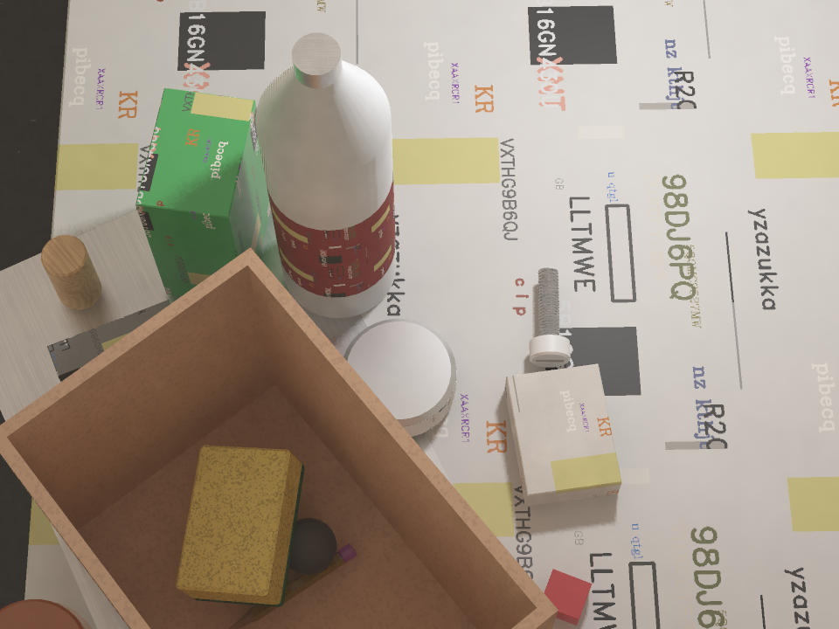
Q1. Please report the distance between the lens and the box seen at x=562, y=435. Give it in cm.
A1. 124

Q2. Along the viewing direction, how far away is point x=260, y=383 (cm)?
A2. 126

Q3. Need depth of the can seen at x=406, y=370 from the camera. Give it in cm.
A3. 125

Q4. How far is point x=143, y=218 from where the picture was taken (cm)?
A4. 119

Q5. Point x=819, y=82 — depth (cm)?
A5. 139

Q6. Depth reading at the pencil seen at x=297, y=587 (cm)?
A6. 121

